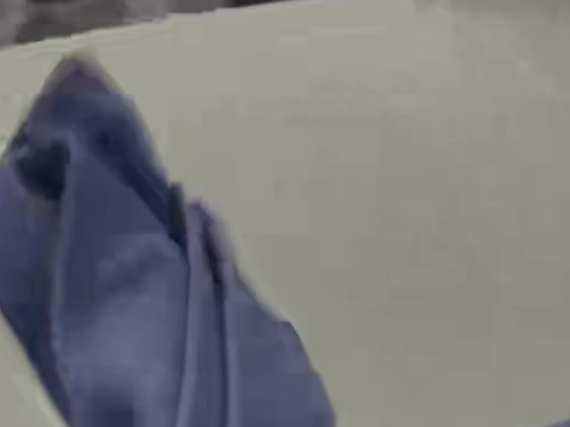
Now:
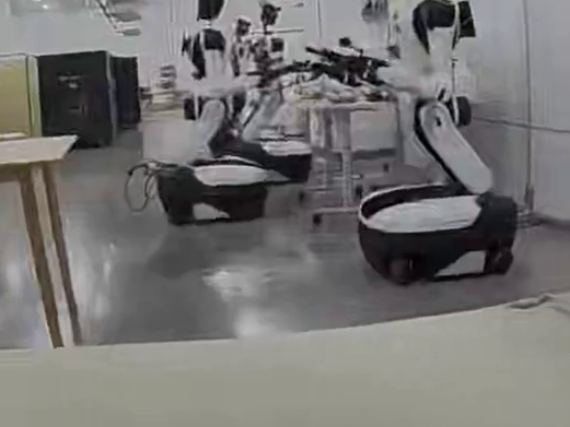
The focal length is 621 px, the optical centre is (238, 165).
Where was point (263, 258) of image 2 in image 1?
[127, 20]
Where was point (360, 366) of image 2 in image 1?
[231, 34]
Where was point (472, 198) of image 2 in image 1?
out of view
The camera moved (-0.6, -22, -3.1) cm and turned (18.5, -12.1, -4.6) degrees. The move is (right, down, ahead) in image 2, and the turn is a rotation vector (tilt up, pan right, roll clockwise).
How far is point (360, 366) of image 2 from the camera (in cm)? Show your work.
In image 1: (231, 34)
Lens distortion: too large to triangulate
Estimated depth ≈ 99.0 cm
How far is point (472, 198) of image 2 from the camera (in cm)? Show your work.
In image 1: out of view, so can't triangulate
Estimated depth ≈ 263.6 cm
